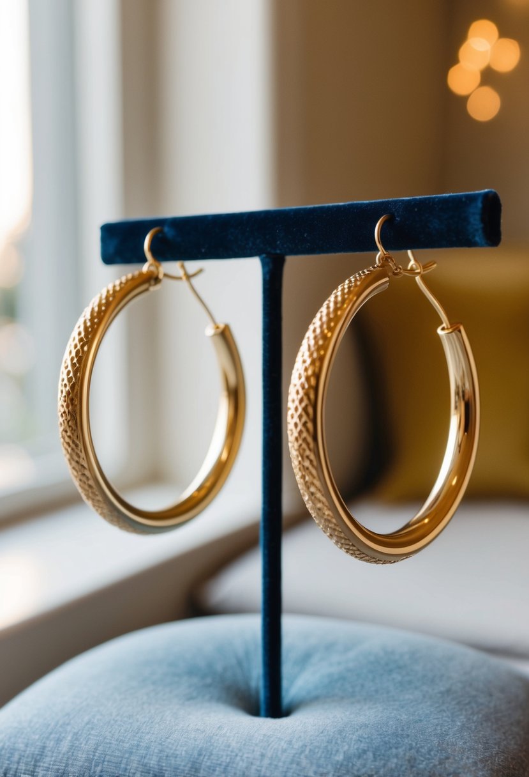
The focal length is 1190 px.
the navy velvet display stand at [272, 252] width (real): 6 cm
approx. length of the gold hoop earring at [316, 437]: 5 cm
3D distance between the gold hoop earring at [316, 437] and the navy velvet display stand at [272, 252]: 3 cm
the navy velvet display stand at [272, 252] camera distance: 18 cm
